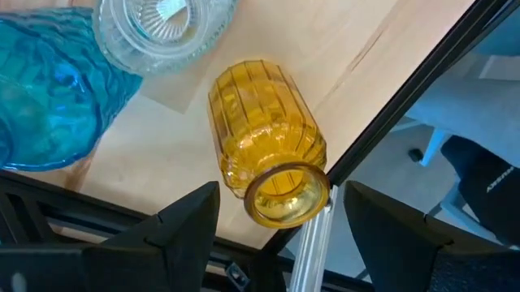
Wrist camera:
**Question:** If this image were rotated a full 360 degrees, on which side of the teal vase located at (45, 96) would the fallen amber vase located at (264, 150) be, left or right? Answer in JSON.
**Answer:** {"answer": "right"}

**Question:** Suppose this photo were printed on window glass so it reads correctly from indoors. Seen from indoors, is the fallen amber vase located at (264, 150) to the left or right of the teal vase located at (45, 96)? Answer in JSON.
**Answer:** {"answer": "right"}

